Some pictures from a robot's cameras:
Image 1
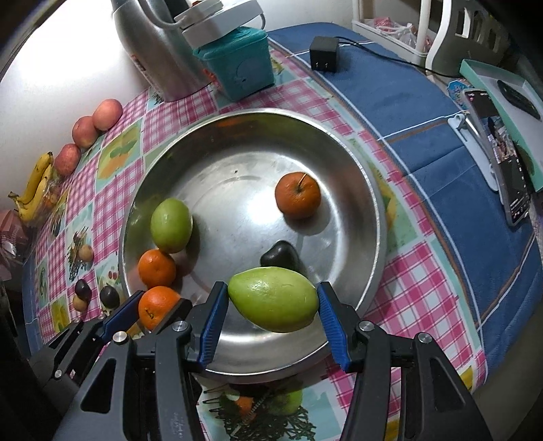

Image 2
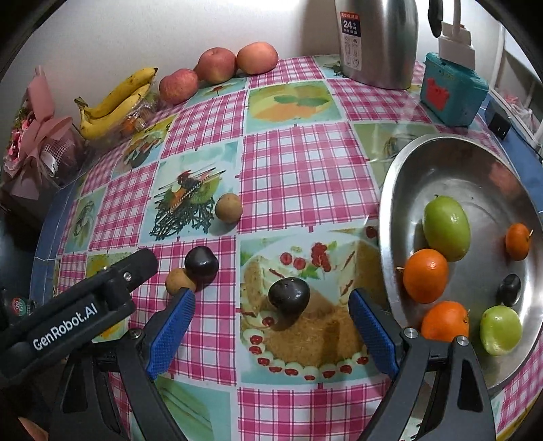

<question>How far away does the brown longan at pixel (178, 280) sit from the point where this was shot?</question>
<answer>I'd estimate 14.2 cm.</answer>
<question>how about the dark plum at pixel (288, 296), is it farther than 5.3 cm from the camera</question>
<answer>yep</answer>
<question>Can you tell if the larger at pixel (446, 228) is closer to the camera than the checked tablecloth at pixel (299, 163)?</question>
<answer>yep</answer>
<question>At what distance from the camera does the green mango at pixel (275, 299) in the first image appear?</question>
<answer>About 10.4 cm.</answer>
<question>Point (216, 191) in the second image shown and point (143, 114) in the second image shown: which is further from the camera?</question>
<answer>That's point (143, 114) in the second image shown.</answer>
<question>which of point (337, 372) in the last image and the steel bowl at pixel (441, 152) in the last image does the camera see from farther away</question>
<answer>The steel bowl at pixel (441, 152) in the last image, by depth.</answer>
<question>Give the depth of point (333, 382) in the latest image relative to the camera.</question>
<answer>Roughly 11.0 cm.</answer>
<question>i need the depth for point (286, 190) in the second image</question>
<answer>The depth is 17.6 cm.</answer>
